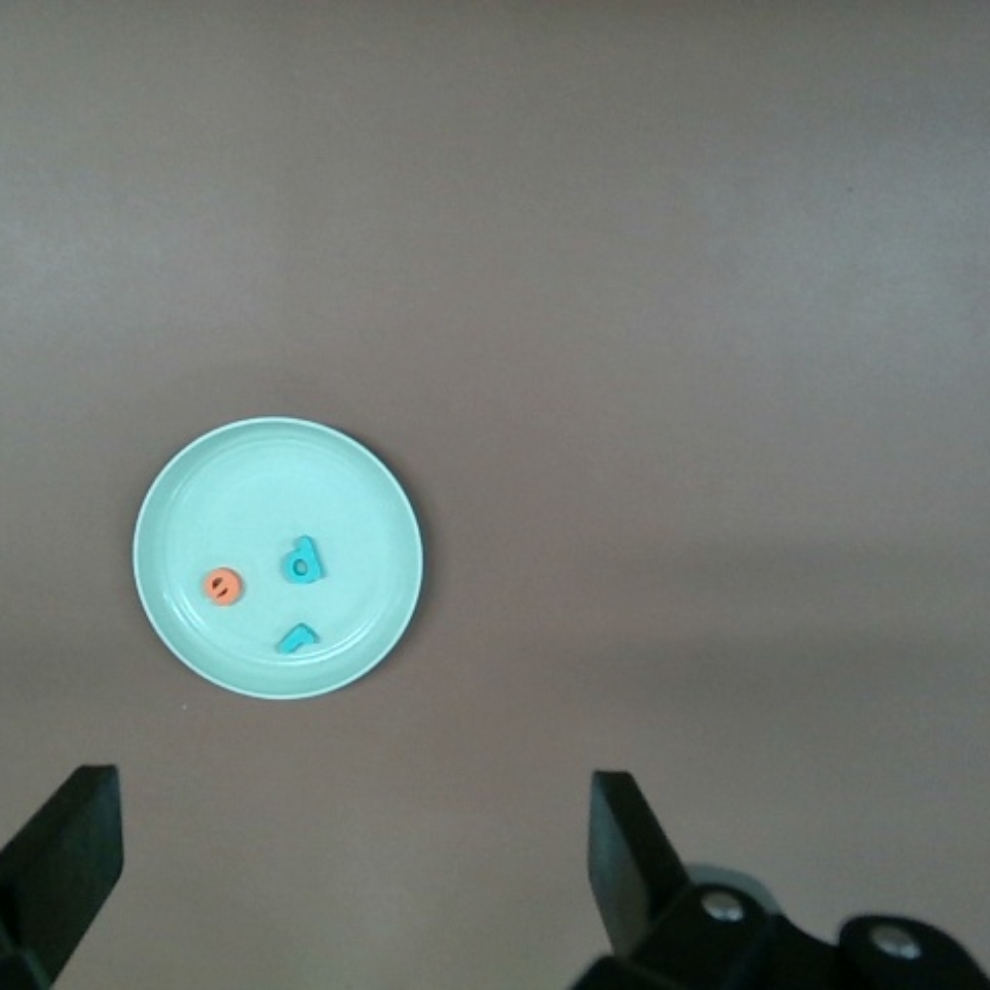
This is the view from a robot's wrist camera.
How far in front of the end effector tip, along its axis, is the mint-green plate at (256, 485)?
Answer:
40.1 centimeters.
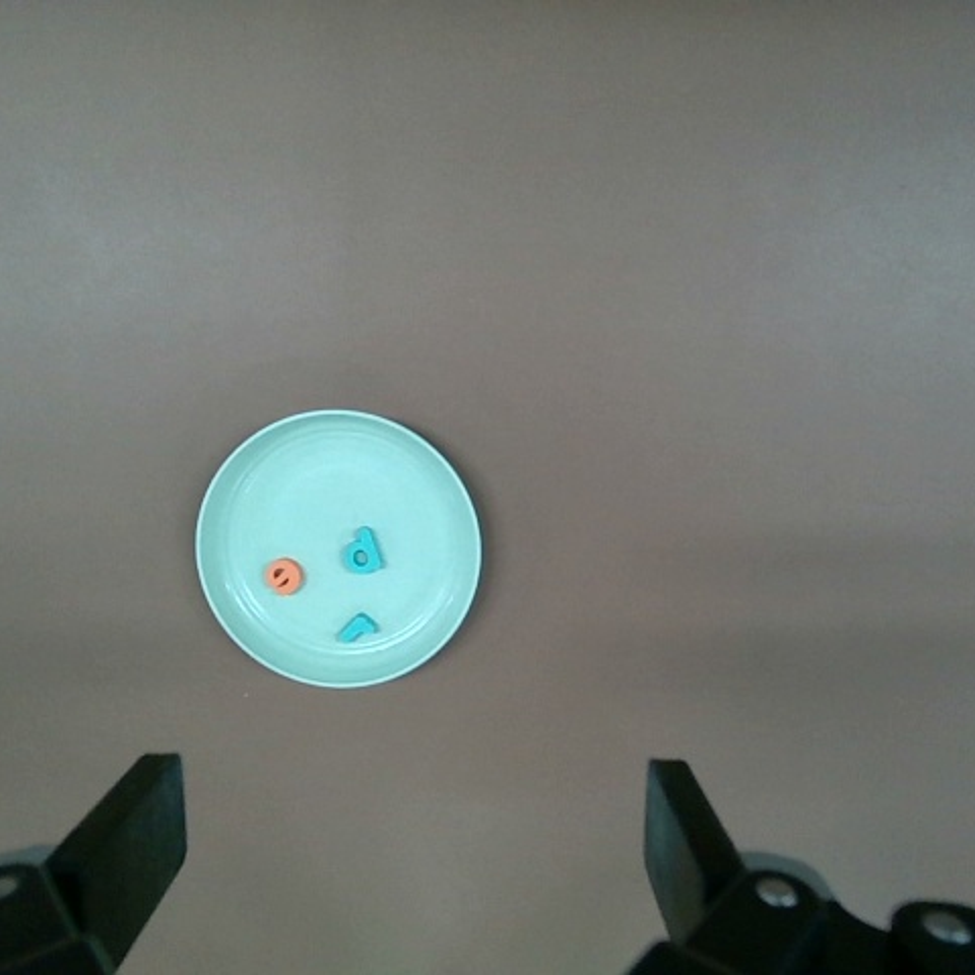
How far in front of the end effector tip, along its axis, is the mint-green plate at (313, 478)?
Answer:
40.0 centimeters.
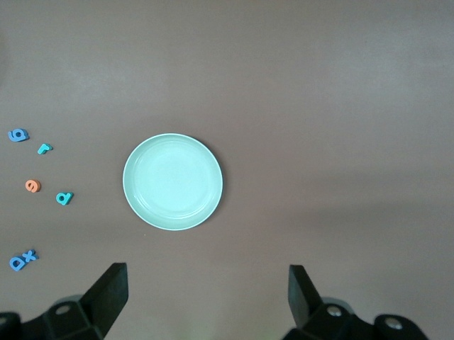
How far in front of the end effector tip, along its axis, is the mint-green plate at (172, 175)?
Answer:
40.3 centimeters.
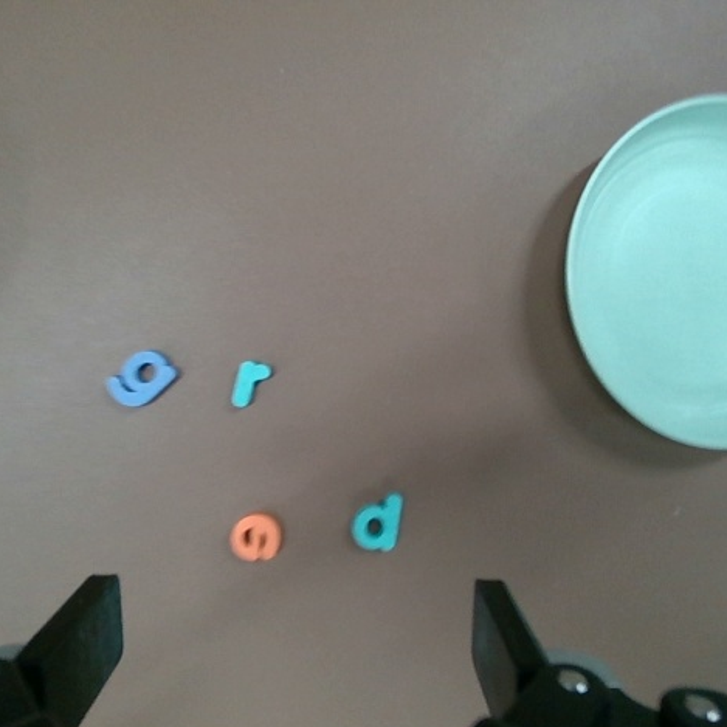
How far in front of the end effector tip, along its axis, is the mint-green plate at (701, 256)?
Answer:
20.5 centimeters.
